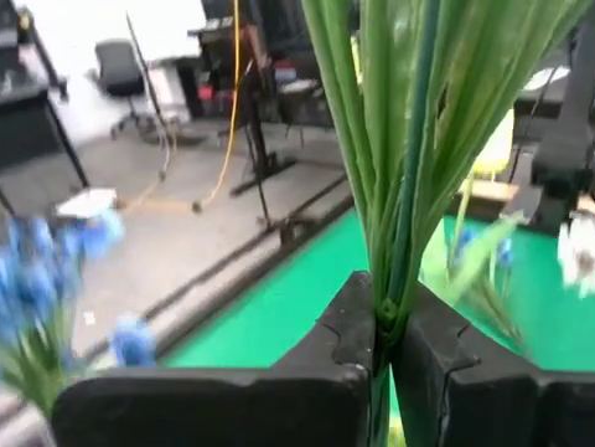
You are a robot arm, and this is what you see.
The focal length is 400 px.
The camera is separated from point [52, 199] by 10 feet.
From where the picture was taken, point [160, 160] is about 13 feet away.
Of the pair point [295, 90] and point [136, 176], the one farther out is point [136, 176].
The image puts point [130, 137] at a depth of 16 feet.
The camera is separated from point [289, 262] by 2 feet.
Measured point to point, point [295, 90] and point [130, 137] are 10 feet apart.
